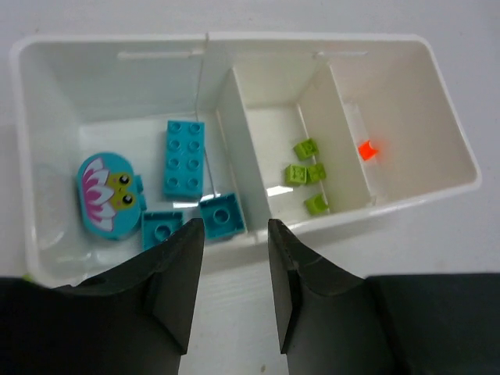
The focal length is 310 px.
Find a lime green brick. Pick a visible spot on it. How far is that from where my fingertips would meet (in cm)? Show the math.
Where the fingertips would meet: pixel (239, 225), depth ≈ 14.9 cm
Lime green brick: pixel (306, 148), depth ≈ 29.3 cm
Forward = object depth - fingertip depth = 29.3 - 14.9 = 14.4 cm
Right of the fingertips ≈ 5.8 cm
Down from the fingertips ≈ -5.8 cm
Distance = √(forward² + right² + down²) = √(14.4² + 5.8² + (-5.8)²) = 16.6 cm
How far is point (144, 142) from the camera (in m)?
0.27
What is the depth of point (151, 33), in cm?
29.7
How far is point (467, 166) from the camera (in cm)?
25.0
